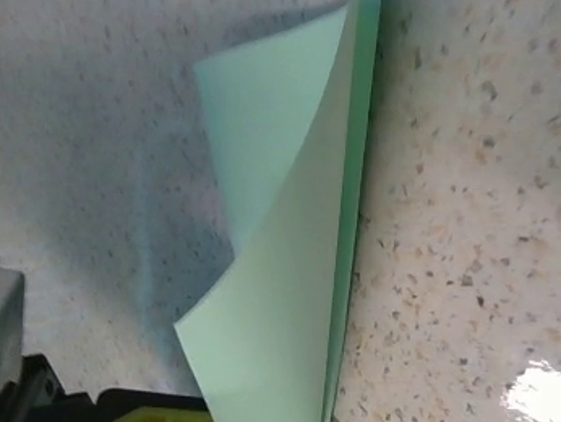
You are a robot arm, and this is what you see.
the spot at (101,150) vs the spot at (440,148) nearer:
the spot at (440,148)
the spot at (334,372) camera distance:
18.4 centimetres
closer to viewer the spot at (104,250) vs the spot at (542,245):
the spot at (542,245)
